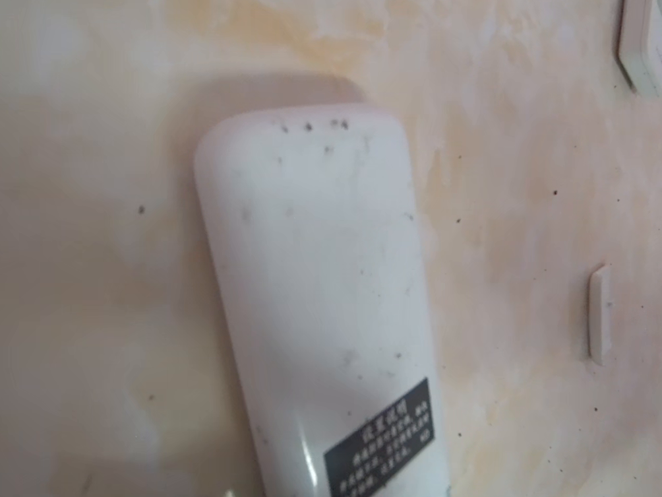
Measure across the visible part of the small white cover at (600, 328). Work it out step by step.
Real span: about 5.1 cm
Edge pixels: (600, 266), (600, 364)
Span in the image = 364 - 266 = 98 px
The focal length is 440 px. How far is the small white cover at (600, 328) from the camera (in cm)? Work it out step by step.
Depth = focal length * real span / span in the image = 440 * 5.1 / 98 = 22.9 cm
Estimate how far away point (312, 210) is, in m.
0.087
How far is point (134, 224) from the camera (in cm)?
8.2
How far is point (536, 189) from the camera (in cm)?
19.4
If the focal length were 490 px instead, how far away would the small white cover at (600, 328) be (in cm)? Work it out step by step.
Depth = focal length * real span / span in the image = 490 * 5.1 / 98 = 25.5 cm
